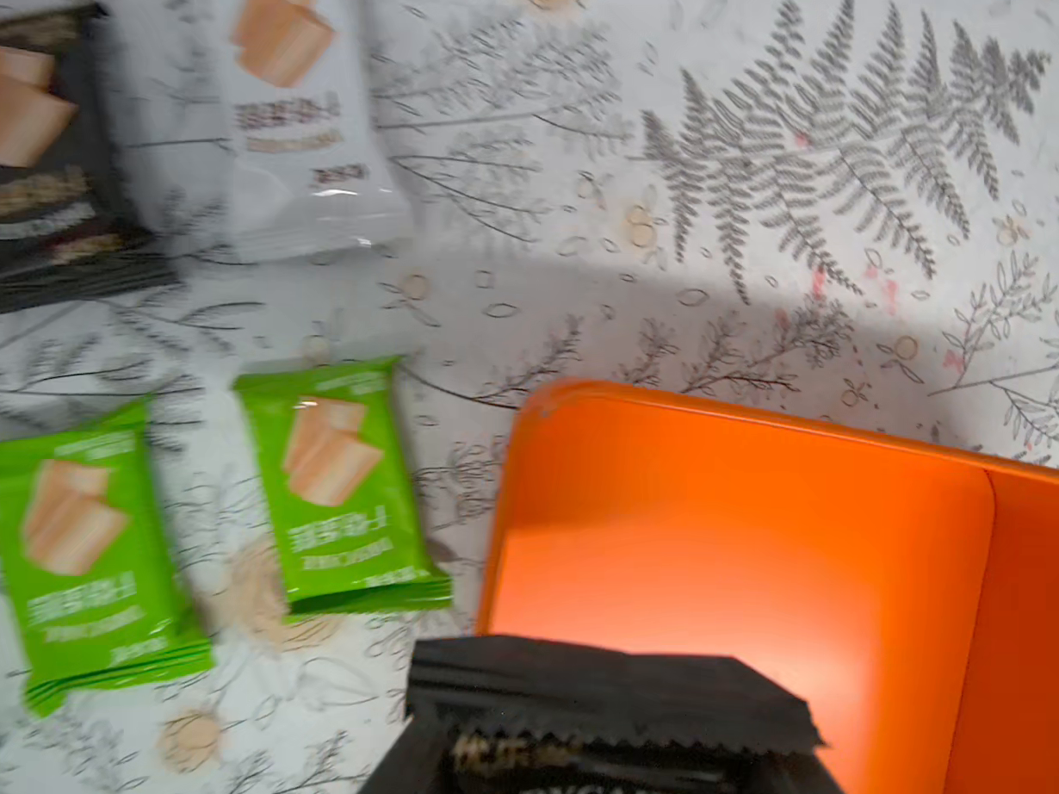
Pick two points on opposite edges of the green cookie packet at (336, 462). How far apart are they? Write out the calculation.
Actual size: about 7.4 cm
Edge pixels: (315, 369), (372, 611)
Size in the image = sqrt((372 - 315)^2 + (611 - 369)^2) = 249 px
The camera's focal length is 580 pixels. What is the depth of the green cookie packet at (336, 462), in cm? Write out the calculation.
Distance = focal length * actual size / size in the image = 580 * 7.4 / 249 = 17.2 cm
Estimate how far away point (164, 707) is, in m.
0.192
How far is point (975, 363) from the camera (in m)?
0.216
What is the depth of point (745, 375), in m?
0.207
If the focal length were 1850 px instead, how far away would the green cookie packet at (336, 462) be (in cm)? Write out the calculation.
Distance = focal length * actual size / size in the image = 1850 * 7.4 / 249 = 55.0 cm
